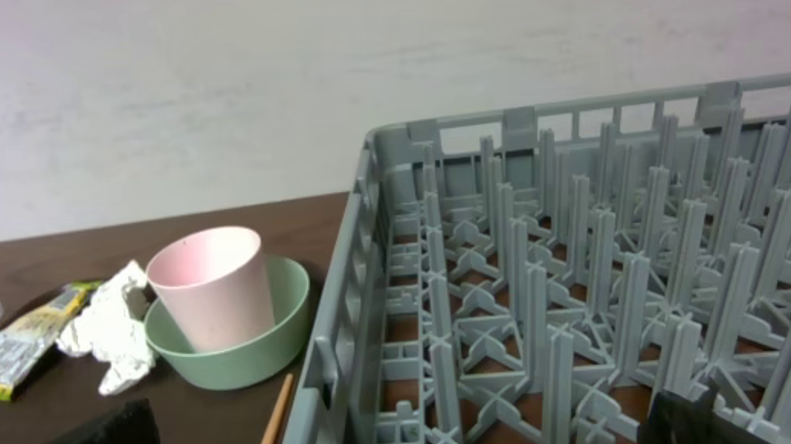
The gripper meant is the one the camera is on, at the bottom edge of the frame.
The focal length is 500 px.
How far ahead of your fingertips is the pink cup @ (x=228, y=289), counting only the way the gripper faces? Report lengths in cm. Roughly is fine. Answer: That'd be 20 centimetres.
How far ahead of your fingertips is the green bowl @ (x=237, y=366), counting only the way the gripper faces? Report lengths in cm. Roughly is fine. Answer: That'd be 19 centimetres.
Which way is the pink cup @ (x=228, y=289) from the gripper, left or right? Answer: Should be left.
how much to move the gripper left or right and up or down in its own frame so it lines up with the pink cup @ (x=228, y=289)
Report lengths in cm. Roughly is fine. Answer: To line the gripper up with the pink cup @ (x=228, y=289) in its own frame, it should move 10 centimetres to the left and 7 centimetres down.
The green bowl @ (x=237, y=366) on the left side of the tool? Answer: yes
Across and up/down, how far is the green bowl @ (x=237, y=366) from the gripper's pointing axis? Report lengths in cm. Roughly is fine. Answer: Shift 10 centimetres to the left and 12 centimetres down.
